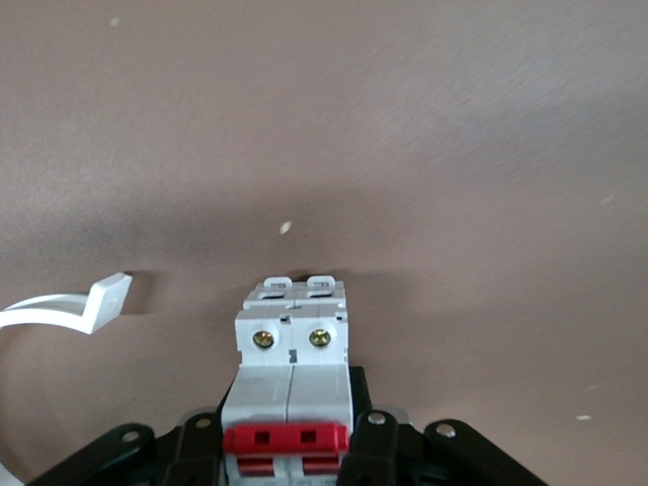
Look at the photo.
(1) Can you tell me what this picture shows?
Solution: A white circuit breaker with a red switch bar sits between black gripper fingers in front of a plain brownish surface, with a curved white piece off to the left.
(2) how far behind the breaker at (292, 345), depth-wise, is the surface at (318, 168)?
Solution: 0.033 m
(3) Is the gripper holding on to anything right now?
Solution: Yes, it appears to be holding a white circuit breaker with a red switch between its black fingers.
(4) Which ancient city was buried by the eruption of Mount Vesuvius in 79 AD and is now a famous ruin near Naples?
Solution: It was Pompeii.
